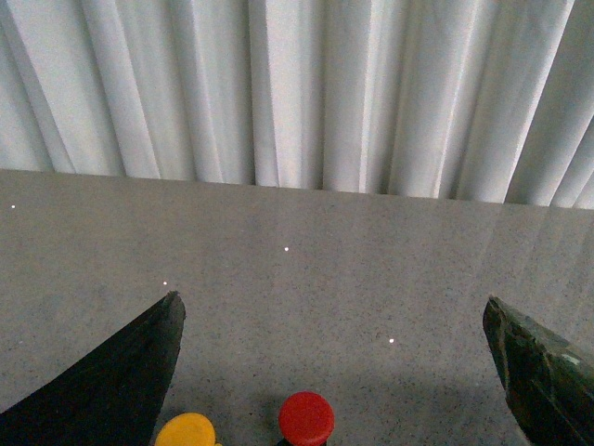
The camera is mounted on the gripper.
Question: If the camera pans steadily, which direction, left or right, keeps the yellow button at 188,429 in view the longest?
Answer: left

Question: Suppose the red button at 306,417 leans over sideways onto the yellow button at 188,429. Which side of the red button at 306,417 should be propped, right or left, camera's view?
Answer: left

